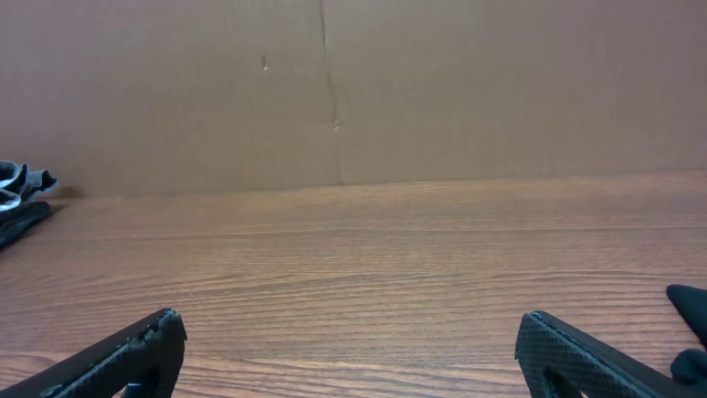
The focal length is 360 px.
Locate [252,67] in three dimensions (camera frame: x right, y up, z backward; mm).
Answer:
(-156, 207, -571)

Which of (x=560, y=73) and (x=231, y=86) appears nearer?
(x=560, y=73)

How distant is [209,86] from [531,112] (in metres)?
0.521

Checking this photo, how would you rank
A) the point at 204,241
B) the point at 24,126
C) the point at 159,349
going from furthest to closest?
the point at 24,126
the point at 204,241
the point at 159,349

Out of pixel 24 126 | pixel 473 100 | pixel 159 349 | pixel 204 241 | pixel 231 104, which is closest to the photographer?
pixel 159 349

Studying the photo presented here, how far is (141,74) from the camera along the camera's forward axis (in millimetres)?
593

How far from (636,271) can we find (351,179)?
1.367 ft

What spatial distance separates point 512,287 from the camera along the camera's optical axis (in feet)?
1.199

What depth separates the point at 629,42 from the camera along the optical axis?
19.77 inches

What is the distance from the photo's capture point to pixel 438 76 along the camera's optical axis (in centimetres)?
55.0

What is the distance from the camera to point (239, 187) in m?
0.673

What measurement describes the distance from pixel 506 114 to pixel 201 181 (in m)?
0.548

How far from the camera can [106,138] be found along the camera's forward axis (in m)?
0.655

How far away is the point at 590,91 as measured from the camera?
1.752 feet

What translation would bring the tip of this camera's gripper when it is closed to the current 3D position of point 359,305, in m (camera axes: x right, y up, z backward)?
(0.010, -0.076, -0.271)

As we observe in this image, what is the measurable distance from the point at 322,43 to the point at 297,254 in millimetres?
321

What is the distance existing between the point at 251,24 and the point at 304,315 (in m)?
0.436

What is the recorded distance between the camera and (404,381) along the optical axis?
0.283 m

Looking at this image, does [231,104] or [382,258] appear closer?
[382,258]

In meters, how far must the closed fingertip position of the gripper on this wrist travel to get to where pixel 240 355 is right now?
0.273

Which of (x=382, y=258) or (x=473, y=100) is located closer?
(x=382, y=258)

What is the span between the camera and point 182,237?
1.768 ft

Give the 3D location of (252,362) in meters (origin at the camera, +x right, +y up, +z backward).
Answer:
(-0.087, -0.146, -0.317)

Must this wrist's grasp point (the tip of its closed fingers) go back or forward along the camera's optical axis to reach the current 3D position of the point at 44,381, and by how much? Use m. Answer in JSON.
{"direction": "back", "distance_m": 0.037}

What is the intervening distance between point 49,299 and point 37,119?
40.5 cm

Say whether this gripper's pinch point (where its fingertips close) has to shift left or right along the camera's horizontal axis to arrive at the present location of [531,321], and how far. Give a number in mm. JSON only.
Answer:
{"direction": "right", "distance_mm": 46}

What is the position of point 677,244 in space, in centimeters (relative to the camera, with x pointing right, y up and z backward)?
(36.6, -5.3, -39.7)
